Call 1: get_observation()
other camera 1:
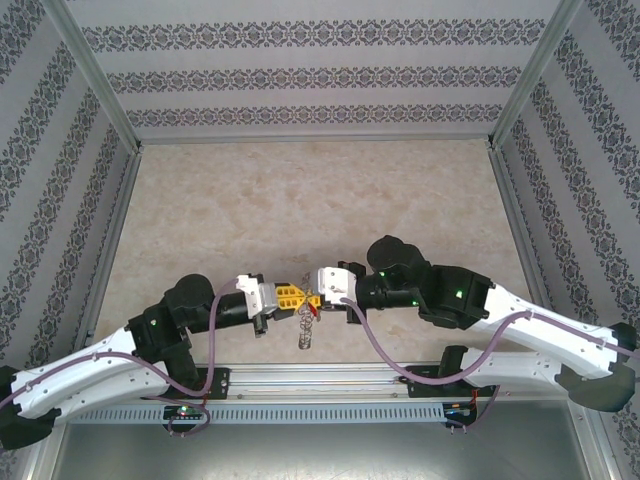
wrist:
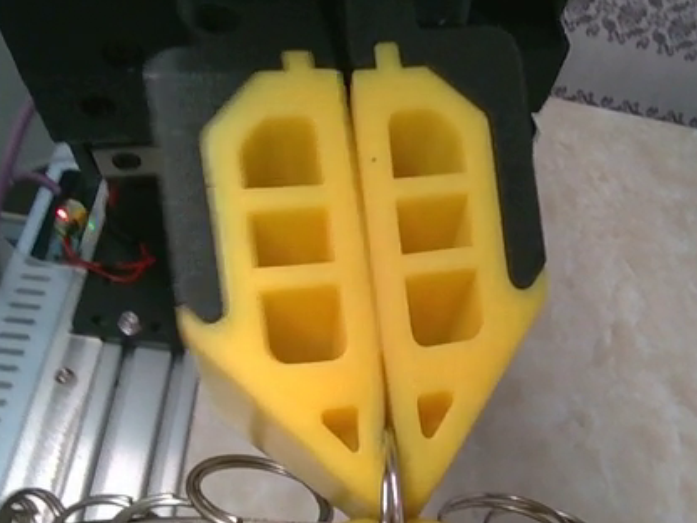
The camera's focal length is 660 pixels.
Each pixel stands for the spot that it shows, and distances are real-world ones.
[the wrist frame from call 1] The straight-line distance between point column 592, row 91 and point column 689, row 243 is 0.247m.
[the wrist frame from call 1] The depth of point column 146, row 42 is 0.112m.
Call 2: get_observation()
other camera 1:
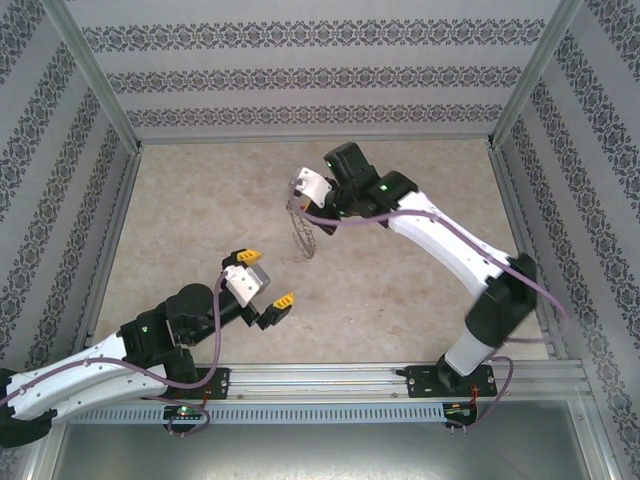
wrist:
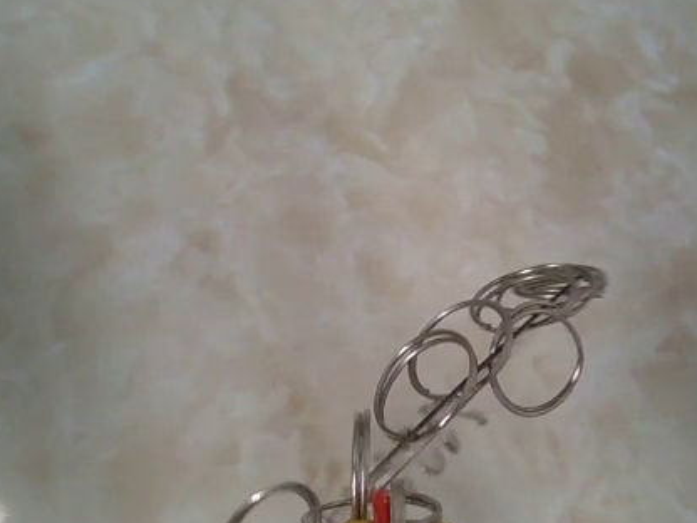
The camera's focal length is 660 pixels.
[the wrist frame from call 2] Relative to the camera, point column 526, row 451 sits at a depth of 0.305m.
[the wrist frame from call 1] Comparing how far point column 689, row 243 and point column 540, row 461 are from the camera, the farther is point column 689, row 243.
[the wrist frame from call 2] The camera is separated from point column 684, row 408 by 0.312m.
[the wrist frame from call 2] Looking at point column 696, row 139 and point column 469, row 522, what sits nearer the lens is point column 469, row 522.
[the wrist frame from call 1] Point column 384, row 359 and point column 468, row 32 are 0.050m apart.
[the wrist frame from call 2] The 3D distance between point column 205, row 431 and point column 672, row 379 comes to 0.231m.
